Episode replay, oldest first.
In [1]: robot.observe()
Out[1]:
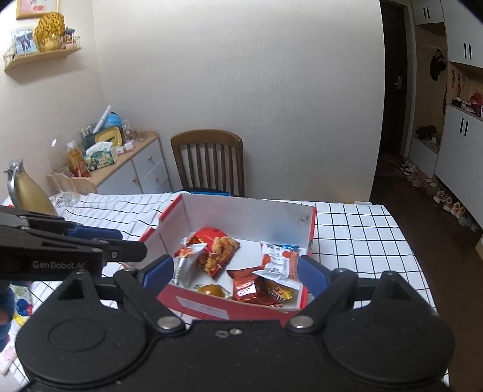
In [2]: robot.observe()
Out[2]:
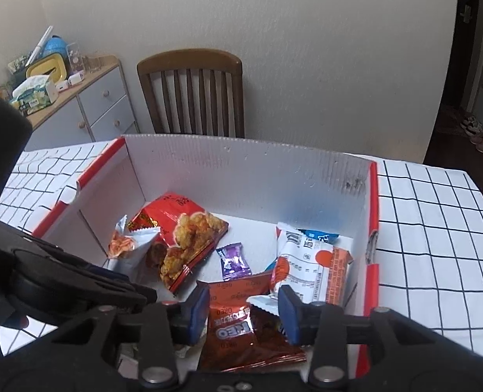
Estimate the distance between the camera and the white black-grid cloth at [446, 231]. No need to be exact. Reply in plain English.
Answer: From the lens, the white black-grid cloth at [446, 231] is about 0.30m away.
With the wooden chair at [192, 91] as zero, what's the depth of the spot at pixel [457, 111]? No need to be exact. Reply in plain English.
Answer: Relative to the camera, the spot at pixel [457, 111] is deeper than the wooden chair at [192, 91] by 1.04m.
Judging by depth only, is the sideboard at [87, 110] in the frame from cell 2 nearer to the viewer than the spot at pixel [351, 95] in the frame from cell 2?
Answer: Yes.
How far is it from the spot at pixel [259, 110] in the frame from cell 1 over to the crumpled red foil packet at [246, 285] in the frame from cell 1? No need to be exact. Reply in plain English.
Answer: Straight-line distance, the spot at pixel [259, 110] in the frame from cell 1 to the crumpled red foil packet at [246, 285] in the frame from cell 1: 0.97m.
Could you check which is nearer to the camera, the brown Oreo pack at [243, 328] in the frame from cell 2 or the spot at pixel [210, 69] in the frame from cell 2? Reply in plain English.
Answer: Depth-wise, of the brown Oreo pack at [243, 328] in the frame from cell 2 and the spot at pixel [210, 69] in the frame from cell 2, the nearer is the brown Oreo pack at [243, 328] in the frame from cell 2.
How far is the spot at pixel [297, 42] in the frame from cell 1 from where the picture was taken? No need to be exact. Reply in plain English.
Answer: The z-distance from the camera to the spot at pixel [297, 42] in the frame from cell 1 is 0.83m.
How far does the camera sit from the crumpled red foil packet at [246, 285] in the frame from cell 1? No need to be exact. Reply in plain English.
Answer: Judging by eye, the crumpled red foil packet at [246, 285] in the frame from cell 1 is 0.33m from the camera.
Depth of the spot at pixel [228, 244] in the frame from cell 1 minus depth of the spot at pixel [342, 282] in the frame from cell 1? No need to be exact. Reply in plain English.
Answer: The spot at pixel [228, 244] in the frame from cell 1 is farther from the camera than the spot at pixel [342, 282] in the frame from cell 1 by 0.36m.
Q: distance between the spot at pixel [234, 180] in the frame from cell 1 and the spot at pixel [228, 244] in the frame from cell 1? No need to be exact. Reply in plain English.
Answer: The segment joining the spot at pixel [234, 180] in the frame from cell 1 and the spot at pixel [228, 244] in the frame from cell 1 has a length of 0.83m.
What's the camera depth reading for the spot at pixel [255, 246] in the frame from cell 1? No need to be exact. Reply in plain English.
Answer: The distance between the lens and the spot at pixel [255, 246] in the frame from cell 1 is 0.46m.
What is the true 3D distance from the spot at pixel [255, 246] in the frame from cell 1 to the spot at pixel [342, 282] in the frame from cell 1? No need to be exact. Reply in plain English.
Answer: From the spot at pixel [255, 246] in the frame from cell 1 to the spot at pixel [342, 282] in the frame from cell 1 it is 0.39m.
